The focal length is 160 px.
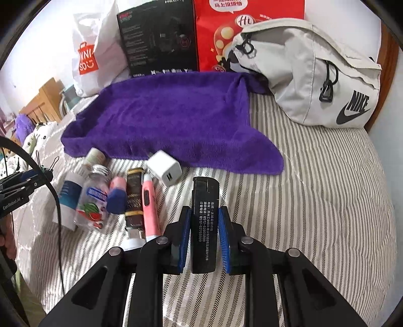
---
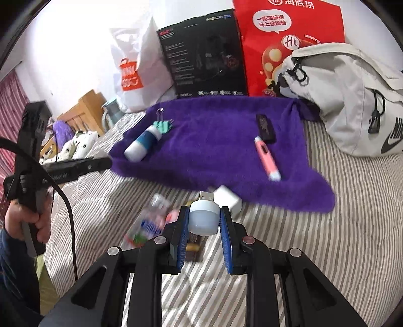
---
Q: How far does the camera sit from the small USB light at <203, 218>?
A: approx. 10.6 cm
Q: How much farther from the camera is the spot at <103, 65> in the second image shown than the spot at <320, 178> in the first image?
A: 35.8 cm
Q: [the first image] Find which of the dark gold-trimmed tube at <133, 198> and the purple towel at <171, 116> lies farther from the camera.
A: the purple towel
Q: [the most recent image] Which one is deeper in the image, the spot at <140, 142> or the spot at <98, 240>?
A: the spot at <140, 142>
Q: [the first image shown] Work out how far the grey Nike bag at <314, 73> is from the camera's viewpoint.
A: approx. 14.4 cm
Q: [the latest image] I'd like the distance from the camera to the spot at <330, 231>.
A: approx. 12.5 cm
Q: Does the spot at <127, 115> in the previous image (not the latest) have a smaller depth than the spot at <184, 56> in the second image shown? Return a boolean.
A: true
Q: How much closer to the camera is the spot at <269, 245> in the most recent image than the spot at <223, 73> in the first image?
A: 12.4 cm
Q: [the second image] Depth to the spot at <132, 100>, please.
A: approx. 41.1 cm
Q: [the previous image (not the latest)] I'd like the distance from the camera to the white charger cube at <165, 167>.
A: approx. 15.8 cm
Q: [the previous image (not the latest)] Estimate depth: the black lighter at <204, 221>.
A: approx. 11.0 cm
